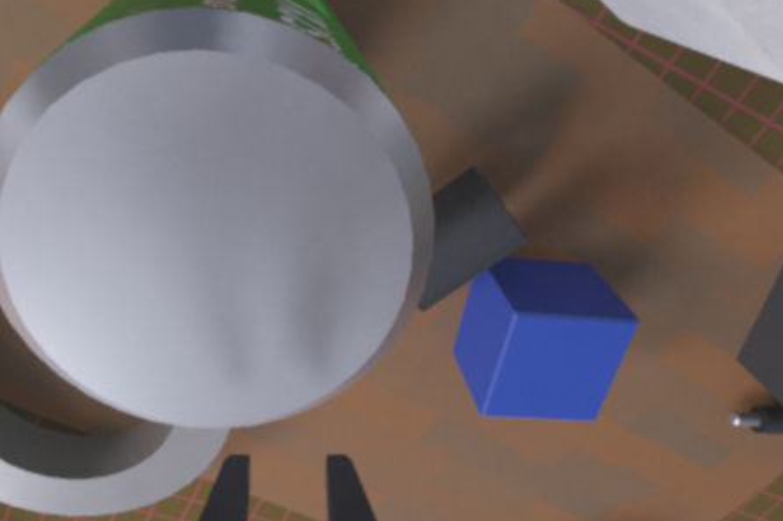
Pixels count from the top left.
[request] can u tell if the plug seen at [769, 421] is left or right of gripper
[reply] right
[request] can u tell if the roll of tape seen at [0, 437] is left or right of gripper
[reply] left
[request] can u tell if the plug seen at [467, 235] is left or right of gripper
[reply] right
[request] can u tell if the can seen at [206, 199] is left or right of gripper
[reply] left
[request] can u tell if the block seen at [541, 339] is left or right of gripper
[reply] right
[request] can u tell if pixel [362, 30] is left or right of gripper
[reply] right
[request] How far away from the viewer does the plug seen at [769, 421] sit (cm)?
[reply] 27.5 cm
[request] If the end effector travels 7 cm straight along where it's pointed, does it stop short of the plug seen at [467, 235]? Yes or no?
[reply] yes
